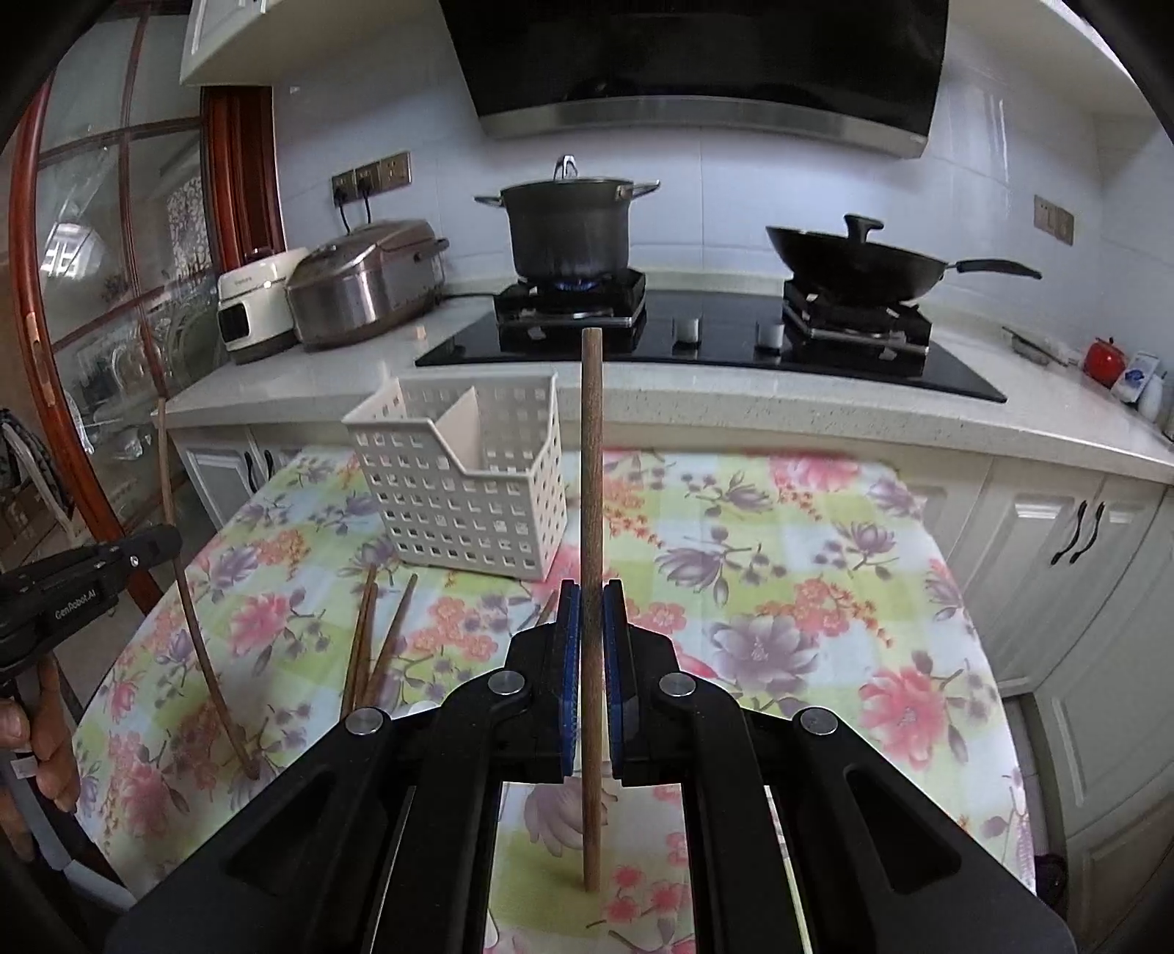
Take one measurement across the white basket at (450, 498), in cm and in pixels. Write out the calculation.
Real span ≈ 15.9 cm
Edge pixels: (453, 379), (455, 569)
Span in the image = sqrt((455 - 453)^2 + (569 - 379)^2) = 190 px
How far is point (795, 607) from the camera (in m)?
0.318
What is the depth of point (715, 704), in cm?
6.6
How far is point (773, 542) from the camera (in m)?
0.382
